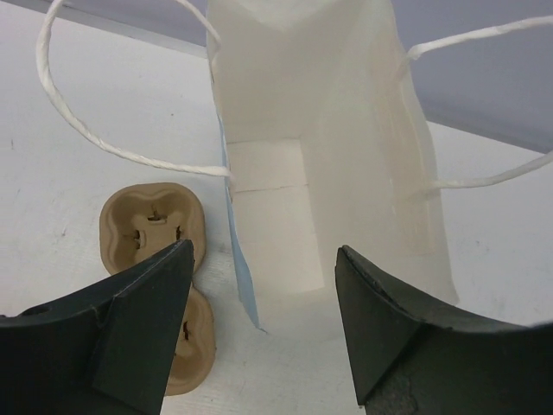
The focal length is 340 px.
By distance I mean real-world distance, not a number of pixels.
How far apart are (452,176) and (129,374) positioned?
20.32 inches

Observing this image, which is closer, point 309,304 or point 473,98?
point 309,304

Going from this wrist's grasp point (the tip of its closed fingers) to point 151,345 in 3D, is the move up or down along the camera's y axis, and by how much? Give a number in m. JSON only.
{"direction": "down", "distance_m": 0.023}

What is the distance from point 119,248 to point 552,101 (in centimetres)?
57.9

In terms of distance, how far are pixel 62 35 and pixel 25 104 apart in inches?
4.34

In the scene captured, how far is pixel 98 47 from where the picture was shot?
0.463m

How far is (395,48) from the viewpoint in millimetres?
208

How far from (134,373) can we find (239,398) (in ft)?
1.147

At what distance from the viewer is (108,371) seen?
7.6 cm

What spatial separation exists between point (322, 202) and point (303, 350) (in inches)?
7.47

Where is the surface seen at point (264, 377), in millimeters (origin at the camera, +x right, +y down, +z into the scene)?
(-12, 197, 402)

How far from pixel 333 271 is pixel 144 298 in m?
0.367

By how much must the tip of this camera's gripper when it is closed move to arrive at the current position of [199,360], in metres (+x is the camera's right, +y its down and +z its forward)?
(-0.072, 0.136, 0.196)

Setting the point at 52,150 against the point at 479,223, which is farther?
the point at 479,223

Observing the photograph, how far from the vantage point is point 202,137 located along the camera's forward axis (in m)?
0.456

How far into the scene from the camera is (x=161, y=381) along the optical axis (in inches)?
4.37

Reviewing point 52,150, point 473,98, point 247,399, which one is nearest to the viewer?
point 247,399

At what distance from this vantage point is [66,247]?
1.322ft

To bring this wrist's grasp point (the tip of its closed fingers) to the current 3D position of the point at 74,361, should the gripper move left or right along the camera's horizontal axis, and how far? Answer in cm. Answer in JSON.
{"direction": "left", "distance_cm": 3.3}

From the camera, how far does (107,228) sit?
35.0 cm

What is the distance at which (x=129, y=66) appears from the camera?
1.521 feet

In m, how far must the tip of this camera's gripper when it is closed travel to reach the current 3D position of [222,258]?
0.286

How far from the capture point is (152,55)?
0.472 metres

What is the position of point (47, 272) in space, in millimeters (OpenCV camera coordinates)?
(-267, 72, 394)

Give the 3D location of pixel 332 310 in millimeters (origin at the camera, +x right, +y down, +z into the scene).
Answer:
(73, 126, 430)

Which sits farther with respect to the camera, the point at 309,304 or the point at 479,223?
the point at 479,223

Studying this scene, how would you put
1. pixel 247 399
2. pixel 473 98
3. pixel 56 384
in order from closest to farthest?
pixel 56 384 < pixel 247 399 < pixel 473 98
